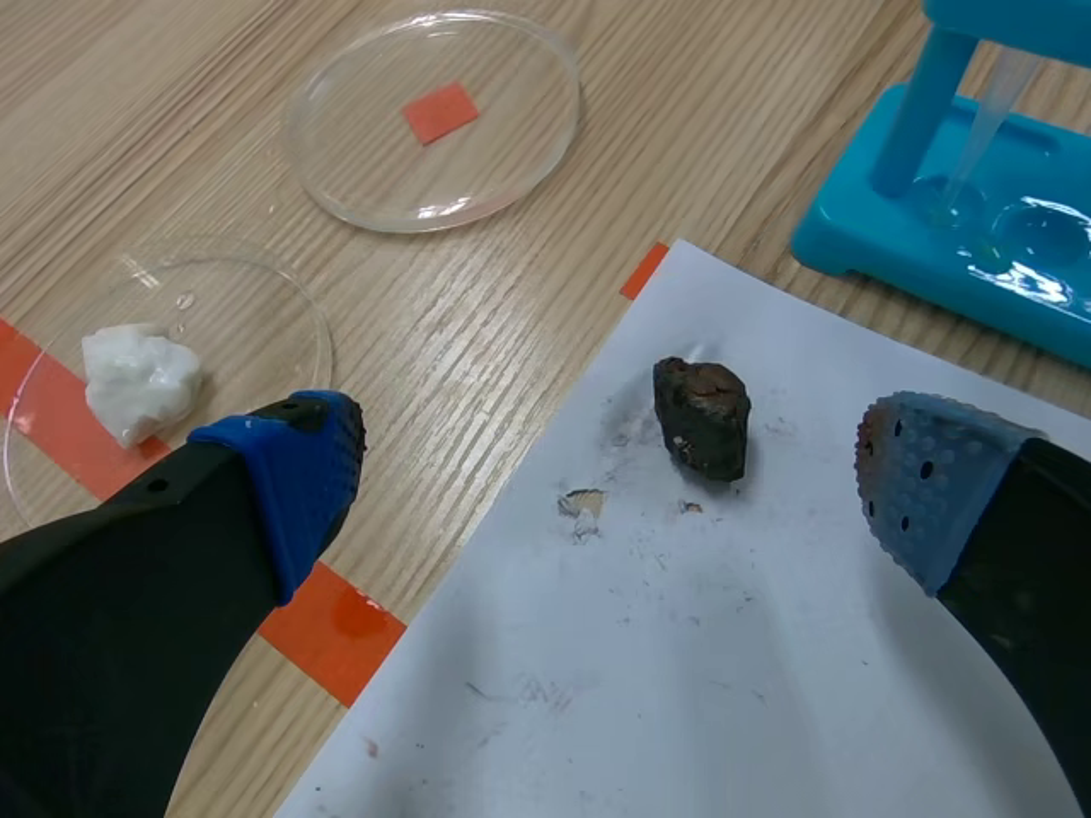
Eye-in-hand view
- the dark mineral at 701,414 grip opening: 19mm
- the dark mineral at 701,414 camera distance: 134mm
